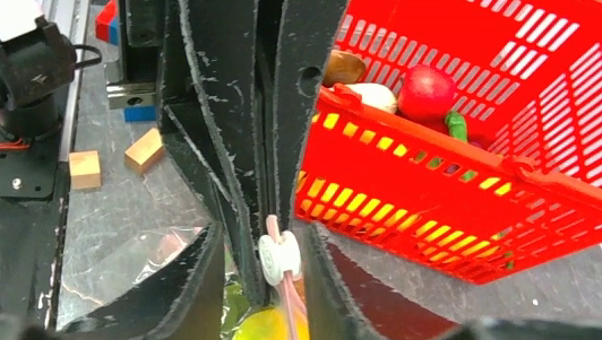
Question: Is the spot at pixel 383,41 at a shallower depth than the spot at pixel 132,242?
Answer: no

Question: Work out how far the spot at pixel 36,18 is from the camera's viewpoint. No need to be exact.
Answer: Its depth is about 42 centimeters.

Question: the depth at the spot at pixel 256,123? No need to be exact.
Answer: Roughly 15 centimeters.

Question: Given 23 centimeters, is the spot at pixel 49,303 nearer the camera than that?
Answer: no

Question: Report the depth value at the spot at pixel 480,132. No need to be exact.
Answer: I'd estimate 72 centimeters.

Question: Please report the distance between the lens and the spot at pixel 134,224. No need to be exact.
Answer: The camera is 52 centimeters from the spot at pixel 134,224.

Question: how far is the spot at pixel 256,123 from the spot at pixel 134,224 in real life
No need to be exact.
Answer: They're about 41 centimeters apart.

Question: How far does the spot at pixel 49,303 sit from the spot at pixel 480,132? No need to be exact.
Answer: Best guess: 59 centimeters.

